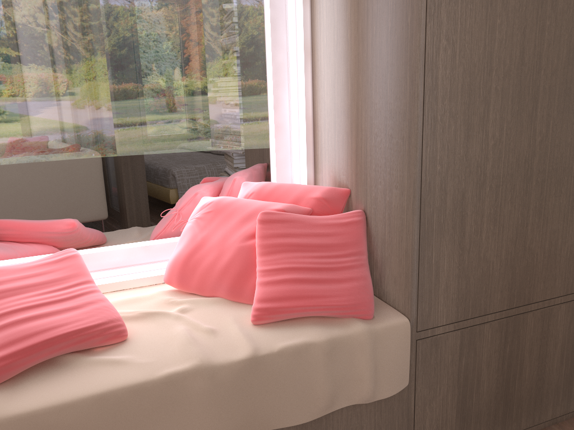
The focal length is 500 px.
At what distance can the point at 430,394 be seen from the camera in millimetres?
1467

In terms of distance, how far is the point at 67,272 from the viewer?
4.54 feet

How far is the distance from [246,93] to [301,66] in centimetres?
22

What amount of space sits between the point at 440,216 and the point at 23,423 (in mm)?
1093

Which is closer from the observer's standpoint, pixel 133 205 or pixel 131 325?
pixel 131 325

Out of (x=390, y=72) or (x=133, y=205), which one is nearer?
(x=390, y=72)

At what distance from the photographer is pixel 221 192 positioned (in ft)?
6.05

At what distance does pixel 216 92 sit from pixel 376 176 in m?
0.68

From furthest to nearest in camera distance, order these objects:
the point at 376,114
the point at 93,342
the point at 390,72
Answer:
the point at 376,114 → the point at 390,72 → the point at 93,342

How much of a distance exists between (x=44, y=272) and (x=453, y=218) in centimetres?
113

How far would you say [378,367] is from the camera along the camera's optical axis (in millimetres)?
1347

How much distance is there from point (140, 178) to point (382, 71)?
0.89 metres

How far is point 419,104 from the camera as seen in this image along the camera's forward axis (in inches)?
49.1

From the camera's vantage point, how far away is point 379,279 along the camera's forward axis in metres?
1.50

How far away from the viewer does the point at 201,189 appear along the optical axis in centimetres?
181

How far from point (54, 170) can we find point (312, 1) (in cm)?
103

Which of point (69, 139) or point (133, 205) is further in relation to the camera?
point (133, 205)

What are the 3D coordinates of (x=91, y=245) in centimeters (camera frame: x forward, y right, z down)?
(171, -67, 10)

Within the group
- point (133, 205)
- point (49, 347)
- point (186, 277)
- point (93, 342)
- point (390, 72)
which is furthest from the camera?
point (133, 205)

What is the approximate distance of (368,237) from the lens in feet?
5.03

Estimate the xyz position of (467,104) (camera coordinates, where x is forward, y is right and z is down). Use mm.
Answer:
(1304, 474, -290)

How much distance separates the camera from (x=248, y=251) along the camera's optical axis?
1493 millimetres

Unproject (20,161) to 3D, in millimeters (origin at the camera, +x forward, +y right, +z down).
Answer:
(1572, -843, -169)
